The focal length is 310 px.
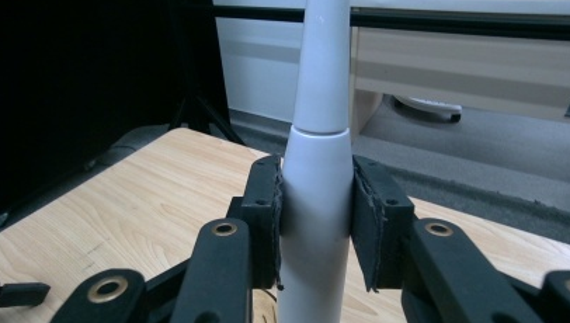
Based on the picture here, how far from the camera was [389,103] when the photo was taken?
1914 mm

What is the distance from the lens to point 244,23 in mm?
1475

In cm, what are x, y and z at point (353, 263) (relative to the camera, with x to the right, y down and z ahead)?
(7.9, 11.8, 35.1)

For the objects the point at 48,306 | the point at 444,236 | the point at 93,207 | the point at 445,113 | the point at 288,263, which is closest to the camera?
the point at 444,236

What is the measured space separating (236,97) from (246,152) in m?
1.27

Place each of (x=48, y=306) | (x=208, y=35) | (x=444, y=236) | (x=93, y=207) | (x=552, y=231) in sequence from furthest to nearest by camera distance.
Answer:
(x=208, y=35) > (x=552, y=231) > (x=93, y=207) > (x=48, y=306) > (x=444, y=236)

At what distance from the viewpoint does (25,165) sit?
1.08 meters

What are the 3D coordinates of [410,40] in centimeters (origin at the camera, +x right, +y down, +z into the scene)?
(49.1, -47.4, 117.9)

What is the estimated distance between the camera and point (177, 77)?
144.2cm

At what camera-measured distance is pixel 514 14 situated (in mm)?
834

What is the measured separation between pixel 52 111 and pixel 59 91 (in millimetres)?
75

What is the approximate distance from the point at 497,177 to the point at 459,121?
48.7cm

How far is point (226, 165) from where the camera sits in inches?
20.43

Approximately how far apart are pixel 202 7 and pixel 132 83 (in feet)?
1.47

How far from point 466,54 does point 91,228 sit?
125.8 cm

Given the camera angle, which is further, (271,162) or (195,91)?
(195,91)

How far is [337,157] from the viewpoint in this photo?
86mm

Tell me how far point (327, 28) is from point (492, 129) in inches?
74.17

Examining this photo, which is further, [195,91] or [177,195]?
[195,91]

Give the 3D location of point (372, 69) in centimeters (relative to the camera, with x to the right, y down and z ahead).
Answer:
(38.2, -39.9, 131.8)

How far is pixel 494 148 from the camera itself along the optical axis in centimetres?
147.6

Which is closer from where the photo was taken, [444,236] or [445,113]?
[444,236]

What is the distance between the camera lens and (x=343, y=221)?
0.09m
